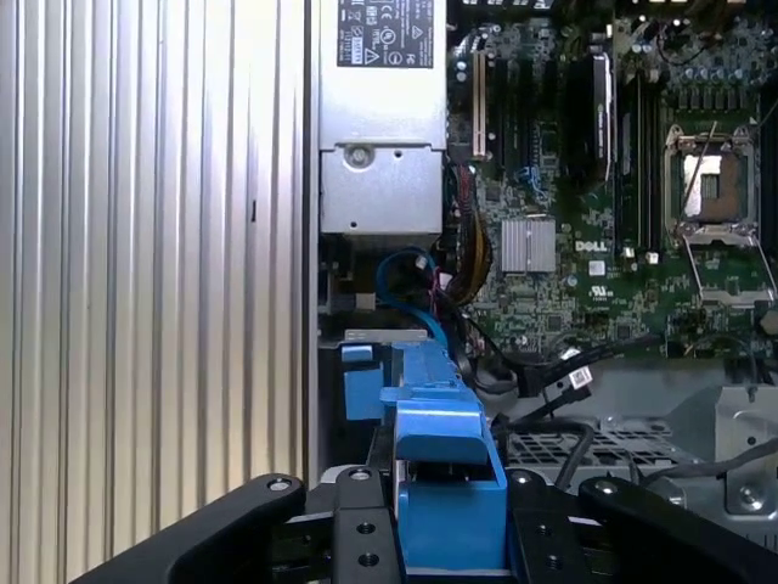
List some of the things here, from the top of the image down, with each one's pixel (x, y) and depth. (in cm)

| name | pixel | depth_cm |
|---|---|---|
| blue cable | [530, 175] | 38.0 |
| green motherboard | [609, 259] | 39.2 |
| blue cable | [382, 291] | 31.9 |
| black cable | [443, 298] | 31.3 |
| black cable | [485, 378] | 39.7 |
| black cable | [571, 396] | 36.4 |
| black cable | [585, 433] | 21.9 |
| black cable | [756, 450] | 28.0 |
| black cable | [636, 476] | 29.8 |

